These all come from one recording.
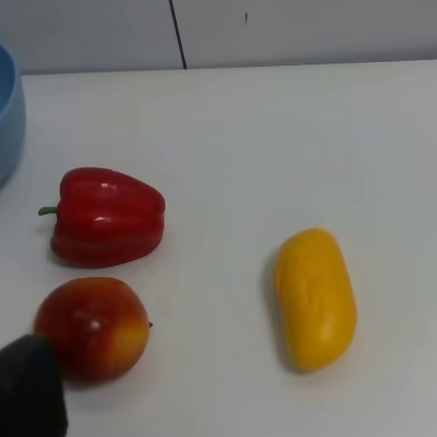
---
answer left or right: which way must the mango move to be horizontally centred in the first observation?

left

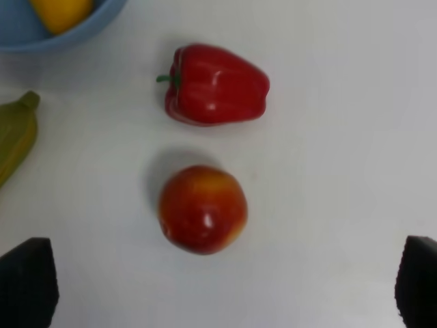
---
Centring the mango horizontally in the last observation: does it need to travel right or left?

right

